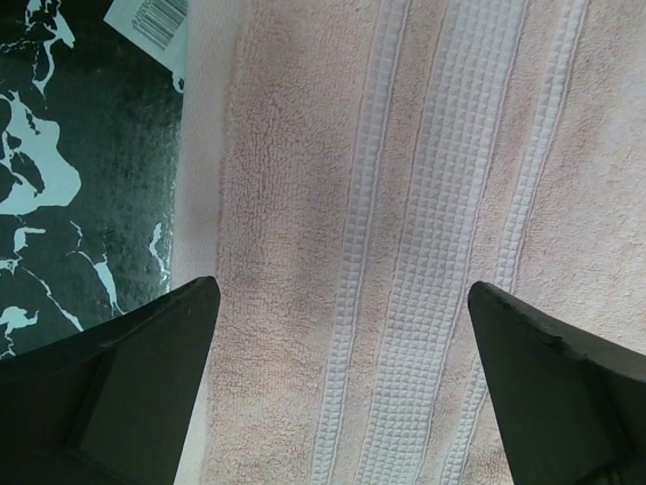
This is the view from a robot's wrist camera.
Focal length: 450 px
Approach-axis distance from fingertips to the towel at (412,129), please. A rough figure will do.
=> 5cm.
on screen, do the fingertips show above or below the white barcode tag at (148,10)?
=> Below.
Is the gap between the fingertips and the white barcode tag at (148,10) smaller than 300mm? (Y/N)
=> Y.
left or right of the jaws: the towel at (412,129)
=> Right.
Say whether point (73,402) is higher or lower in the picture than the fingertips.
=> Lower.
